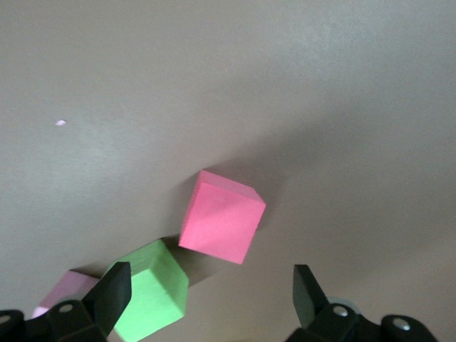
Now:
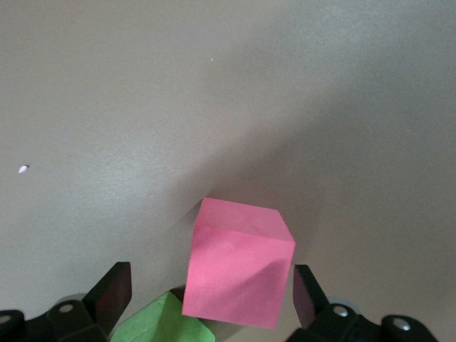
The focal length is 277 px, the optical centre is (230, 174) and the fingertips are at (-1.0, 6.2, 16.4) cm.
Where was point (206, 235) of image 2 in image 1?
[205, 191]
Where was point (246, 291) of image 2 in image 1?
[227, 233]
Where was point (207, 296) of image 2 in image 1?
[200, 233]
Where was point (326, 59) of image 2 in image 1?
[304, 87]
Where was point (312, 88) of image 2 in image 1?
[291, 105]
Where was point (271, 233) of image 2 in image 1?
[250, 196]
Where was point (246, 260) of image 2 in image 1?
[231, 212]
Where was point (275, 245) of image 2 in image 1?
[252, 204]
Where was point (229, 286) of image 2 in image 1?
[216, 228]
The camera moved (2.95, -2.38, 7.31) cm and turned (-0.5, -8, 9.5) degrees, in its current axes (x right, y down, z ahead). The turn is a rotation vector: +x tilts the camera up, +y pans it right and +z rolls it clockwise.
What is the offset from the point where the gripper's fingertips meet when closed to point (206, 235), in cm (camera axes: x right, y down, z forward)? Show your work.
In image 1: (205, 191)
Lens distortion: small
Without the rotation = (205, 191) rotated by (0.5, 8, -9.5) degrees = (247, 189)
Shift in y = 189 − 235 = -46 px
Pixels from centre = 189 − 174 = 15 px
Depth = (focal length × move down − pixels from centre × move ahead) / shift = (277 × (-2.38) − 15 × 7.31) / (-46) = (-659.26 − 109.65) / (-46) = -768.91 / (-46) = 16.7 cm
Right of the camera = (x − centre x) × depth / focal length = (206 − 230) × 16.7 / 277 = -1.4 cm
Down from the camera = (y − centre y) × depth / focal length = (235 − 174) × 16.7 / 277 = 3.7 cm
Offset = (right, down, depth) − fingertips = (-1.4, 3.7, 16.7) − (-1.0, 6.2, 16.4) = (-0.4, -2.5, 0.3) cm
Would the fingertips close on that exact spot? no
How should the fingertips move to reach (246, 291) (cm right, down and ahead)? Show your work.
In image 1: (227, 233)
Lens distortion: small
Without the rotation = (227, 233) rotated by (0.5, 8, -9.5) degrees = (275, 228)
Shift in y = 228 − 291 = -63 px
Pixels from centre = 228 − 174 = 54 px
Depth = (focal length × move down − pixels from centre × move ahead) / shift = (277 × (-2.38) − 54 × 7.31) / (-63) = (-659.26 − 394.74) / (-63) = -1054 / (-63) = 16.7 cm
Right of the camera = (x − centre x) × depth / focal length = (246 − 230) × 16.7 / 277 = 1.0 cm
Down from the camera = (y − centre y) × depth / focal length = (291 − 174) × 16.7 / 277 = 7.1 cm
Offset = (right, down, depth) − fingertips = (1.0, 7.1, 16.7) − (-1.0, 6.2, 16.4) = (2.0, 0.9, 0.3) cm
Would the fingertips close on that exact spot? yes
